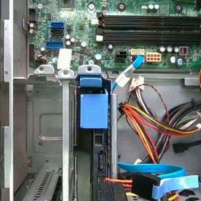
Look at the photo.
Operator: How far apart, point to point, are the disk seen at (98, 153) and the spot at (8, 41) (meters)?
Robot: Just about 0.110 meters.
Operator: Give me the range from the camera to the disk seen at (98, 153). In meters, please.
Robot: Approximately 0.209 meters.
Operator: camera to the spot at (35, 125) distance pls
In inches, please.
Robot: About 14.0 inches from the camera.
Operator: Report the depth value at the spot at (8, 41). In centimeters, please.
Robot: 18.8 centimeters or so.
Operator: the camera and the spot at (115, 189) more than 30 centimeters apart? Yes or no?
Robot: no
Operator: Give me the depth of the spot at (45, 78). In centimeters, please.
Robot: It's about 22.1 centimeters away.
